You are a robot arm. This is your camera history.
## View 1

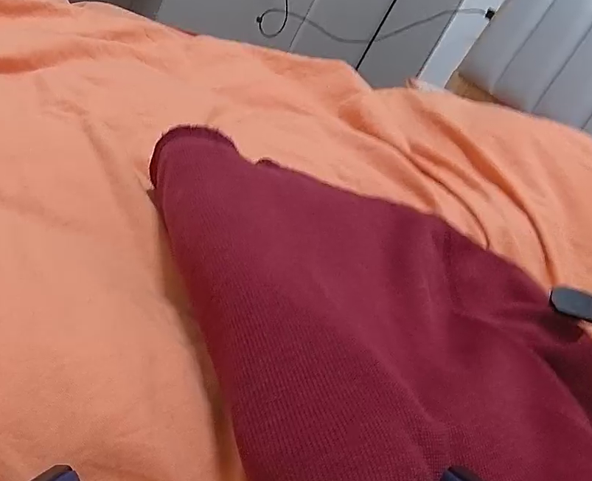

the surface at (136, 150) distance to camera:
311 mm
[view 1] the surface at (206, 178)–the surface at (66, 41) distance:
256 mm
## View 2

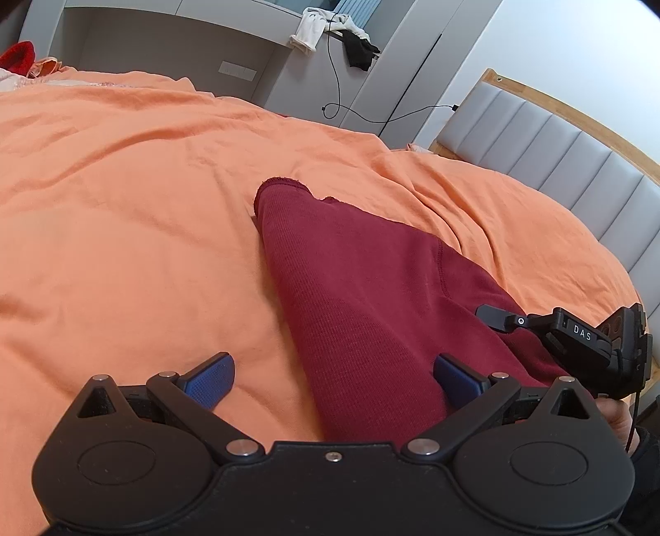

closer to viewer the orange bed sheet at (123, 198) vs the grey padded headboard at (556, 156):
The orange bed sheet
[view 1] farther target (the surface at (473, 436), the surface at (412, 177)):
The surface at (412, 177)
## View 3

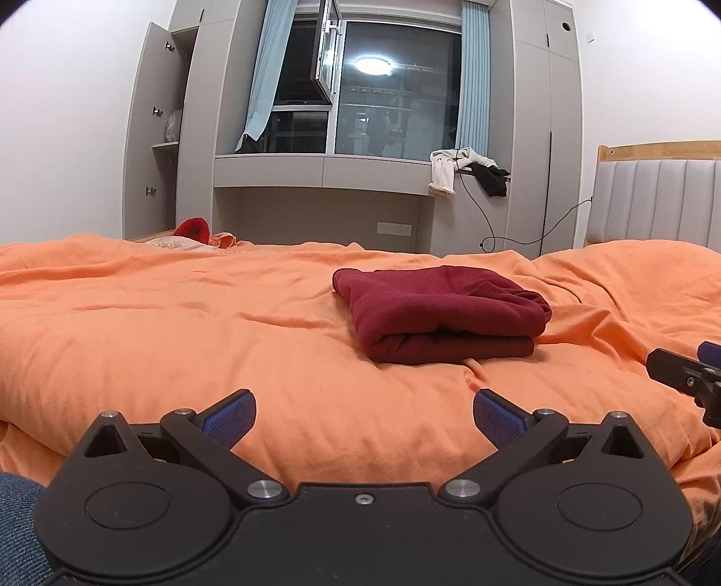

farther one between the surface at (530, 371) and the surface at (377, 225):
The surface at (377, 225)
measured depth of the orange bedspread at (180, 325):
290 mm
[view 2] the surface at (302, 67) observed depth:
1353 mm
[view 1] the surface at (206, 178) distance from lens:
244 mm
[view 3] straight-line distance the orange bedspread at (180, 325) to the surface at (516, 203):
2076 mm
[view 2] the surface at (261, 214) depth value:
219 mm
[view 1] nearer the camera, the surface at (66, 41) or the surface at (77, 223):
The surface at (77, 223)
